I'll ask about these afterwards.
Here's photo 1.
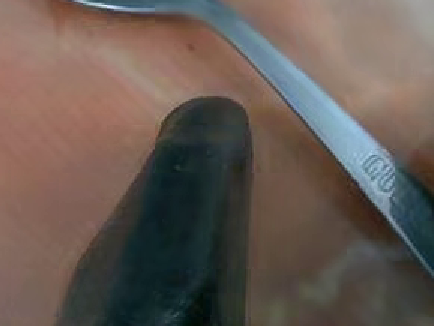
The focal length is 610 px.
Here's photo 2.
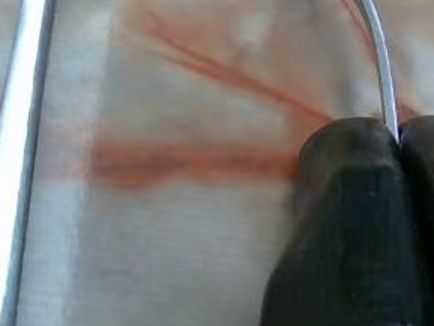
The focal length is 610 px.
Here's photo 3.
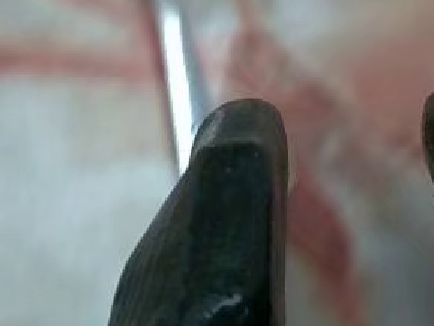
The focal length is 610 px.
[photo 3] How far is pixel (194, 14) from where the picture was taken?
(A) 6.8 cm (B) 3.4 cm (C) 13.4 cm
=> (C)
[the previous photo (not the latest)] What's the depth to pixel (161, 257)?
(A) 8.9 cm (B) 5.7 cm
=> (A)
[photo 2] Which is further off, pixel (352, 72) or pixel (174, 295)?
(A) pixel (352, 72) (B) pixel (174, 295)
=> (A)
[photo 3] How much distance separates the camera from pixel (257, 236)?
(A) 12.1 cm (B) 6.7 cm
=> (B)
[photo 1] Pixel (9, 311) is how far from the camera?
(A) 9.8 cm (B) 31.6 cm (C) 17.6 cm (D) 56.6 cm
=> (A)
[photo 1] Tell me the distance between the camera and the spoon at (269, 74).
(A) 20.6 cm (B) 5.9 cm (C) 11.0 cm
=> (C)
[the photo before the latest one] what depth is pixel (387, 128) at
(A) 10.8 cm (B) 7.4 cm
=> (A)
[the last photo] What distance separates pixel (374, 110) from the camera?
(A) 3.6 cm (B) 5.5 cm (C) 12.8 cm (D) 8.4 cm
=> (C)
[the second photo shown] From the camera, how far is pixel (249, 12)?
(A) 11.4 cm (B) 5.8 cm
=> (A)
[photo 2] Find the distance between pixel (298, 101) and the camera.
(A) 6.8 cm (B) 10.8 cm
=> (B)
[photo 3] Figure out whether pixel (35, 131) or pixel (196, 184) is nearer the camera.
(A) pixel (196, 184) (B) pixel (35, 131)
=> (A)
